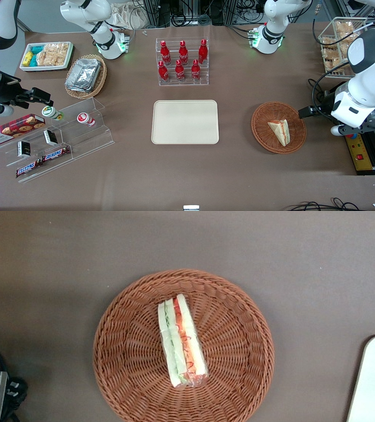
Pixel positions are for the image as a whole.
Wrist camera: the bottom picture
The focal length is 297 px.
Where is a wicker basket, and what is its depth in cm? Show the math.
Location: (131, 391)
Edge pixels: (93, 356), (273, 356)
Size in pixels = 273 - 93 = 180 px
Real size ~ 28.9 cm
Depth = focal length * real size / size in pixels = 297 * 28.9 / 180 = 47.7 cm
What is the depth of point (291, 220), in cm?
50.6
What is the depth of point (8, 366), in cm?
51.6
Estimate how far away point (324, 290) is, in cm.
52.8
